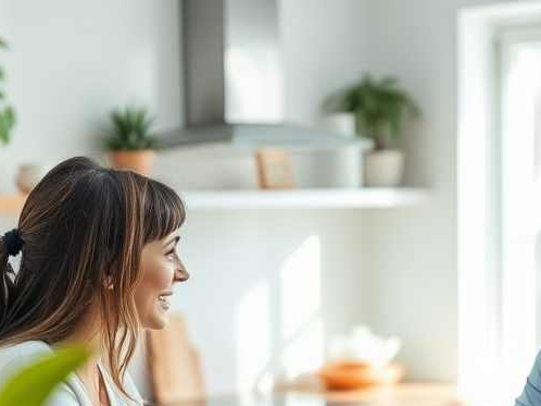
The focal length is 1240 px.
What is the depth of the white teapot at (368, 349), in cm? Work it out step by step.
Endpoints: (328, 341), (399, 350)
Real size ≈ 26.3 cm
Apparent size = sqrt((399 - 328)^2 + (350 - 341)^2) = 72 px
Distance from the camera = focal length * real size / apparent size = 1240 * 26.3 / 72 = 452.9 cm
